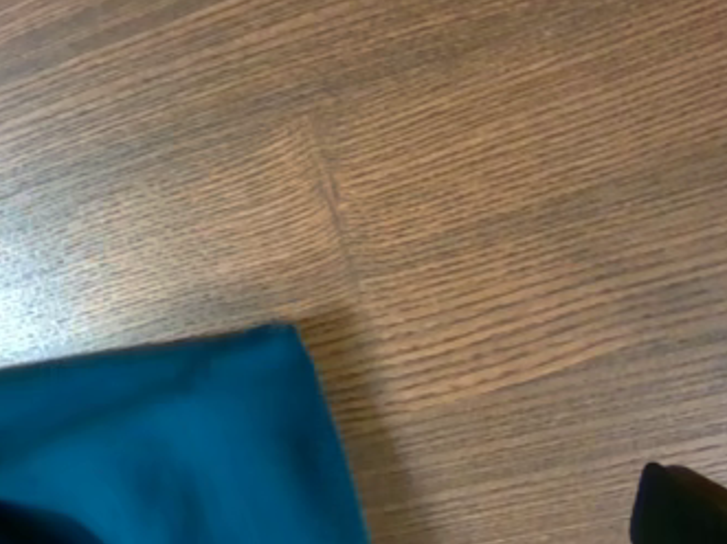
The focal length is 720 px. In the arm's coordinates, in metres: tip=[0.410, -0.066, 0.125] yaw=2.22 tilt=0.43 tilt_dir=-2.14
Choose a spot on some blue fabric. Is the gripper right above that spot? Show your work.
Blue fabric: pixel (150, 488)
Going straight down, the gripper lands at: (376, 331)
Offset right in the picture ≈ -0.071 m
Offset up in the picture ≈ -0.050 m
Picture right, in the arm's axes = (cos(yaw), sin(yaw)) = (cos(2.22), sin(2.22)) = (-0.605, 0.797)
Picture up, in the arm's axes = (-sin(yaw), cos(yaw)) = (-0.797, -0.605)
Move = offset right × picture right + offset up × picture up = -0.071 × (-0.605, 0.797) + (-0.050) × (-0.797, -0.605) = (0.083, -0.026) m
New position = tip + move = (0.410, -0.066) + (0.083, -0.026) = (0.493, -0.092) m
Length of the move = √(0.083² + (-0.026)²) = 0.087 m
Lined up (within 0.02 m)? 0.087 ≥ 0.02, so no
